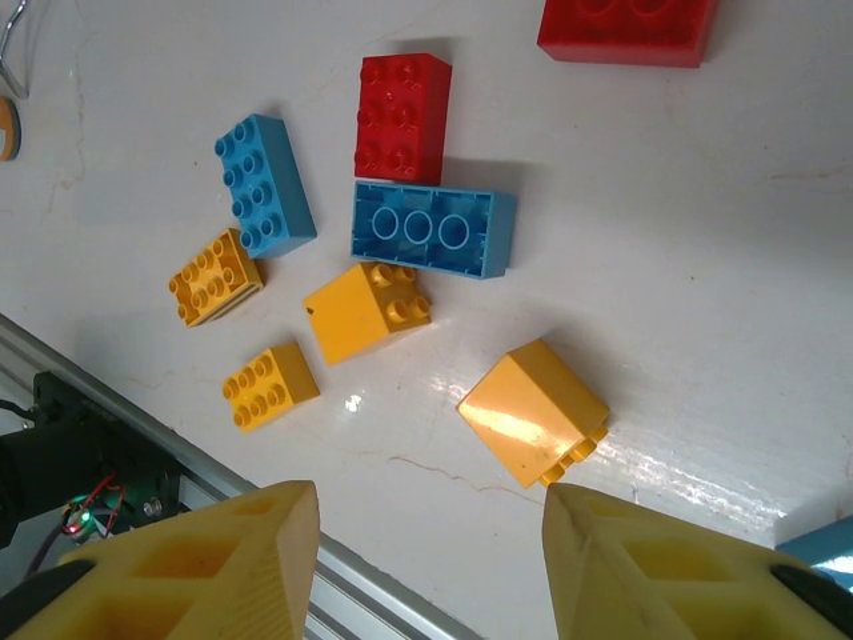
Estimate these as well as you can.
[request] Give the lateral move that would center the gripper on the yellow brick. Answer in centimeters. Roughly is fine.
[reply] 4 centimeters right
[request] Ignoring left-right and up-down, how far ahead of the fingers along the approach axis is the yellow brick (centimeters)? Roughly is fine.
[reply] Approximately 8 centimeters
